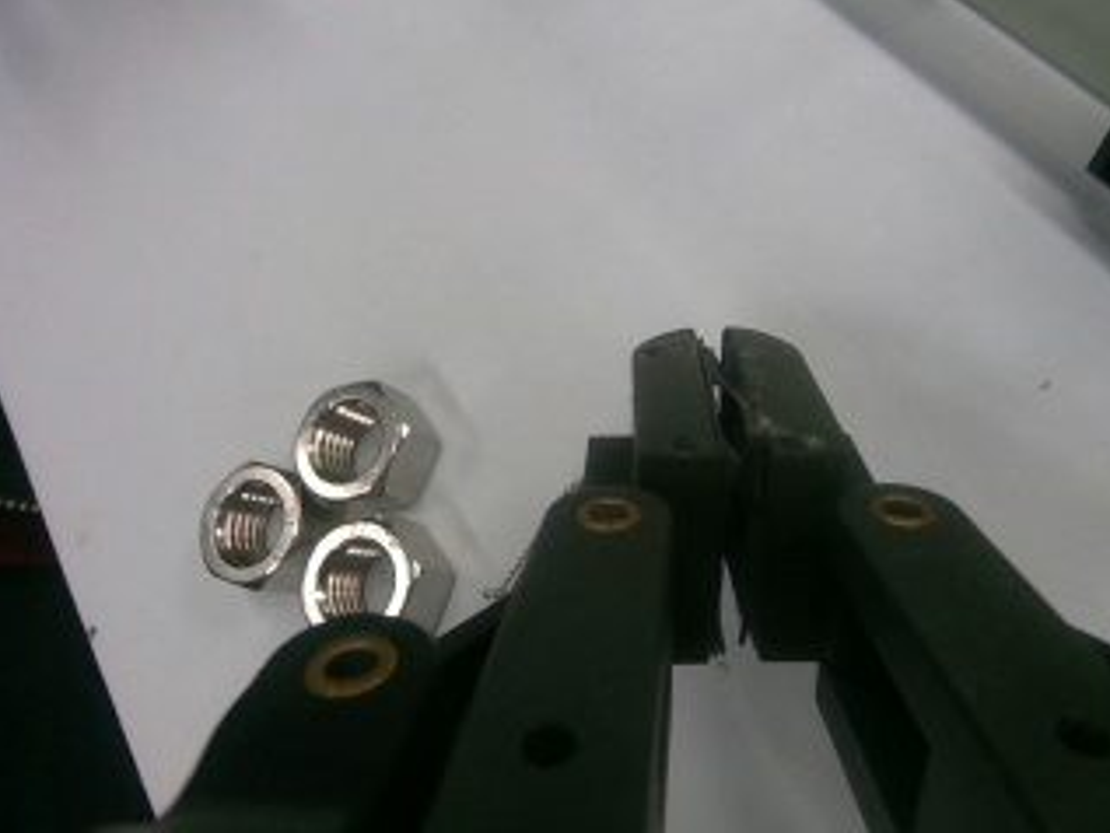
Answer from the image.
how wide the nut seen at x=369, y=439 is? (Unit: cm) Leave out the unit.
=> 2.2
